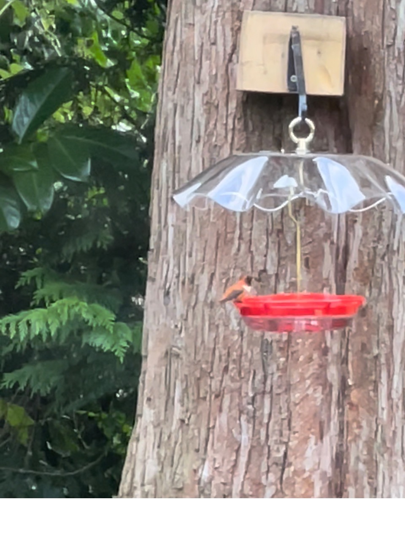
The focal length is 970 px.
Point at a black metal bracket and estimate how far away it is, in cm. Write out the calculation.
Position in the image: (296, 71)
Opposite edges: (292, 26), (303, 119)
Size in the image = sqrt((303 - 292)^2 + (119 - 26)^2) = 94 px
Physical size ≈ 15.3 cm
Distance = focal length * physical size / size in the image = 970 * 15.3 / 94 = 157.9 cm
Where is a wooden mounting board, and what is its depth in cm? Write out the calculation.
Position in the image: (275, 52)
Opposite edges: (239, 51), (344, 53)
Size in the image = sqrt((344 - 239)^2 + (53 - 51)^2) = 105 px
Physical size ≈ 17.6 cm
Distance = focal length * physical size / size in the image = 970 * 17.6 / 105 = 162.6 cm
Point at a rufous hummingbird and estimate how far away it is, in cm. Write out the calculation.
Position in the image: (239, 290)
Opposite edges: (220, 303), (252, 279)
Size in the image = sqrt((252 - 220)^2 + (303 - 279)^2) = 40 px
Physical size ≈ 6.3 cm
Distance = focal length * physical size / size in the image = 970 * 6.3 / 40 = 152.8 cm
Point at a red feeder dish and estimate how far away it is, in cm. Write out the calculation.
Position in the image: (299, 311)
Opposite edges: (241, 314), (365, 302)
Size in the image = sqrt((365 - 241)^2 + (314 - 302)^2) = 125 px
Physical size ≈ 18.0 cm
Distance = focal length * physical size / size in the image = 970 * 18.0 / 125 = 139.7 cm
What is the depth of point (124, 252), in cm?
209.6
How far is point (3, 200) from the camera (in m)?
1.992
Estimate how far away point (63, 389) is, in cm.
205.5
